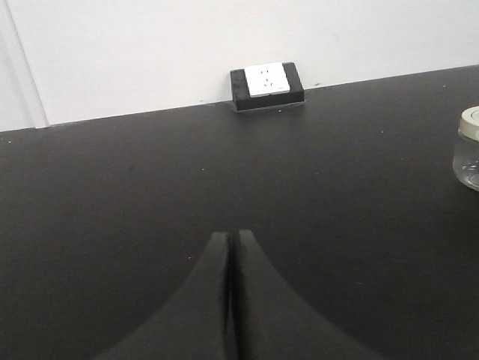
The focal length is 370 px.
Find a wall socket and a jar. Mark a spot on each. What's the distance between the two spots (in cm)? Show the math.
Wall socket: pixel (266, 79), depth ≈ 80.8 cm
Jar: pixel (466, 151), depth ≈ 40.9 cm
Gap in the image plane ≈ 24.9 cm
Depth gap = 80.8 − 40.9 = 39.9 cm
Straight-line distance = √(gap in the image plane² + depth gap²) = √(24.9² + 39.9²) = 47.0 cm
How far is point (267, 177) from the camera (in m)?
0.51
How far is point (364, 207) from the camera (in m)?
0.42
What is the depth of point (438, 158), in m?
0.50
